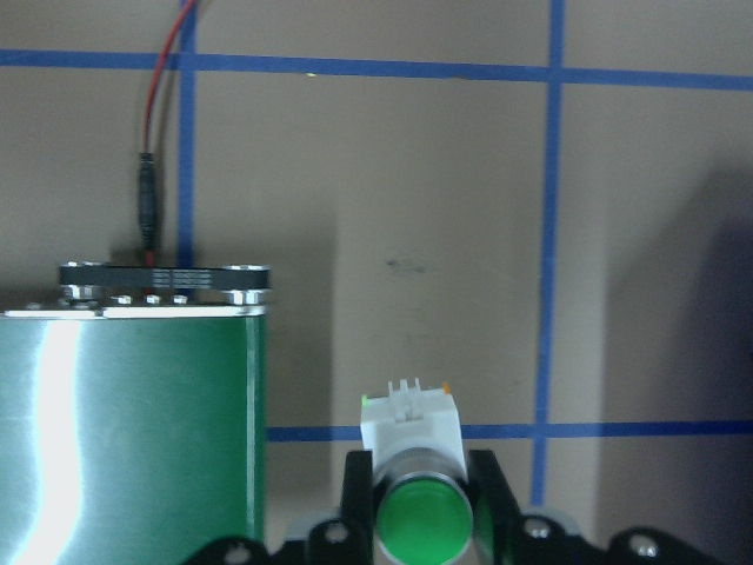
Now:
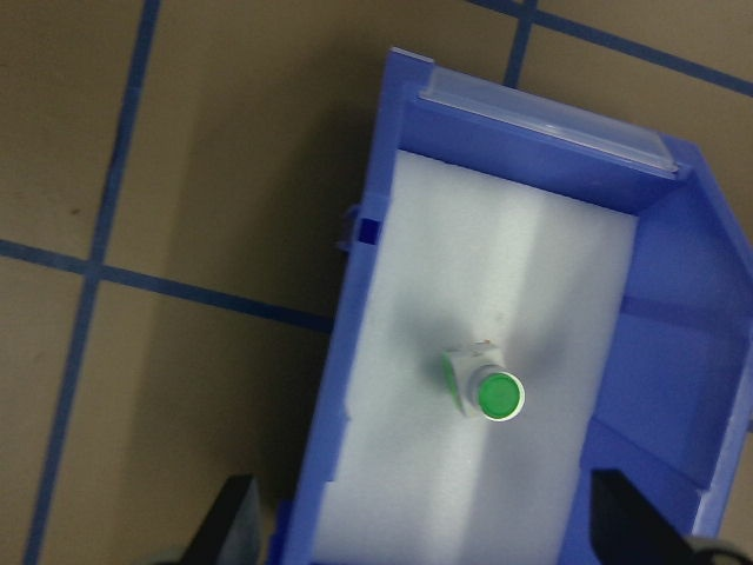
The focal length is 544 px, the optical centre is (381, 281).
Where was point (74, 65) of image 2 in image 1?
[492, 252]
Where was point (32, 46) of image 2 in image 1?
[453, 245]
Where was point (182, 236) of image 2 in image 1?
[611, 381]
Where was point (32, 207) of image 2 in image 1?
[479, 389]
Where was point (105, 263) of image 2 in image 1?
[548, 422]
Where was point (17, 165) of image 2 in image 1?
[459, 355]
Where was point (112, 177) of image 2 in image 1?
[542, 344]
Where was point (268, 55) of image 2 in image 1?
[658, 197]
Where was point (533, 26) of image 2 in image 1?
out of view
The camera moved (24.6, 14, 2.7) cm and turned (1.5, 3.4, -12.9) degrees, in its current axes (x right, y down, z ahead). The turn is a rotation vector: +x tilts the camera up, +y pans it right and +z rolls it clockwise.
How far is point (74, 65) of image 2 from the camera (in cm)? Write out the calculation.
In image 1: (492, 252)
Lens distortion: small
With the camera's turn undone = (492, 252) rotated by (-1.5, -3.4, 12.9) degrees = (461, 288)
Disparity in x = 461 - 74 = 387 px
Pixels from centre = 461 - 381 = 80 px
Depth = (focal length * move right - pixels from centre * move ahead) / disparity = (544 * 24.6 - 80 * 2.7) / 387 = (13382.4 - 216) / 387 = 13166.4 / 387 = 34.0 cm
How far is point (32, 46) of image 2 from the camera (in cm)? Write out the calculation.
In image 1: (453, 245)
Lens distortion: small
With the camera's turn undone = (453, 245) rotated by (-1.5, -3.4, 12.9) degrees = (425, 273)
Disparity in x = 425 - 32 = 393 px
Pixels from centre = 425 - 381 = 44 px
Depth = (focal length * move right - pixels from centre * move ahead) / disparity = (544 * 24.6 - 44 * 2.7) / 393 = (13382.4 - 118.8) / 393 = 13263.6 / 393 = 33.7 cm
